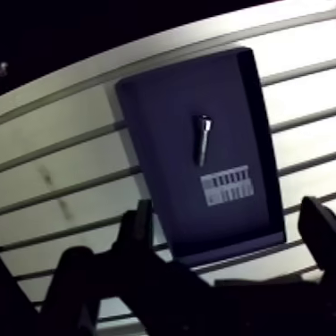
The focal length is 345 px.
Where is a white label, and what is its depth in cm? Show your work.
Pixel: (226, 188)
Opposite edges: (203, 192), (251, 179)
Span in pixels = √((251 − 203)² + (192 − 179)²) = 50 px
True span ≈ 5.1 cm
Depth = focal length × true span / span in pixels = 345 × 5.1 / 50 = 35.2 cm
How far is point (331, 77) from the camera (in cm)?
31.2
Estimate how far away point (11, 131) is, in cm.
33.9
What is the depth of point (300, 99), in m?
0.323
